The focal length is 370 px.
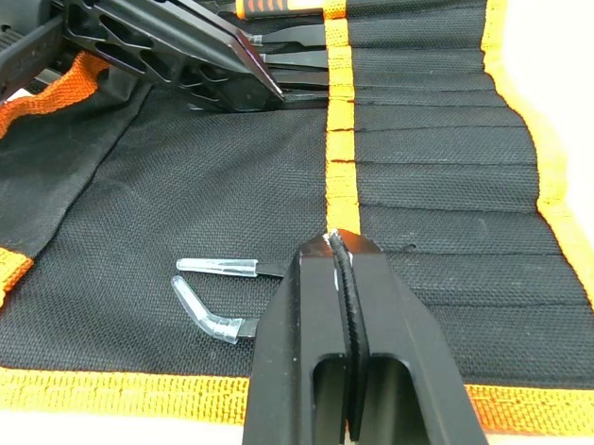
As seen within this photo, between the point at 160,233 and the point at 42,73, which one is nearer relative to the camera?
the point at 160,233

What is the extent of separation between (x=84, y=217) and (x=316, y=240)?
7.9cm

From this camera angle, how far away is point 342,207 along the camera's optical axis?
116 mm

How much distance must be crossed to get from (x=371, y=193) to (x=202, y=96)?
78 millimetres

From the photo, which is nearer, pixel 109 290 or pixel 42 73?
pixel 109 290

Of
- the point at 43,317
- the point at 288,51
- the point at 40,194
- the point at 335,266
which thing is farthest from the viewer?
the point at 288,51

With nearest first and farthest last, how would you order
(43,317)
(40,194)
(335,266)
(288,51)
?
(335,266)
(43,317)
(40,194)
(288,51)

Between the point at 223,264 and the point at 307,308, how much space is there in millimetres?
48

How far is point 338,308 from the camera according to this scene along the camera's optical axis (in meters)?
0.065

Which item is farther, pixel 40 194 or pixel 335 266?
pixel 40 194

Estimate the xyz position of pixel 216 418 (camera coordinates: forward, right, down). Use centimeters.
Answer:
(8.4, -1.8, 4.5)

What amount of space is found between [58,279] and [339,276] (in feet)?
0.273

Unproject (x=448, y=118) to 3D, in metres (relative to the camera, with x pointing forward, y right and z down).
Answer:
(0.137, 0.056, -0.039)

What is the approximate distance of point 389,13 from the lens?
0.167 meters

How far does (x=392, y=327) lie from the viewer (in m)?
0.062

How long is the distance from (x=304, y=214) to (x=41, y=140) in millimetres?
111

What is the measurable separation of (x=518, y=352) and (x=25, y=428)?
4.54 inches

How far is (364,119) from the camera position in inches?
5.50

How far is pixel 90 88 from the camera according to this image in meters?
0.152

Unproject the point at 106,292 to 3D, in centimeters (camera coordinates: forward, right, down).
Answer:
(10.4, -5.4, 2.0)

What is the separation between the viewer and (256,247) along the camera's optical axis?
0.110 metres

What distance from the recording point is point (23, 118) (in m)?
0.147

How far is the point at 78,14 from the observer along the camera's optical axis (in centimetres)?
12.6
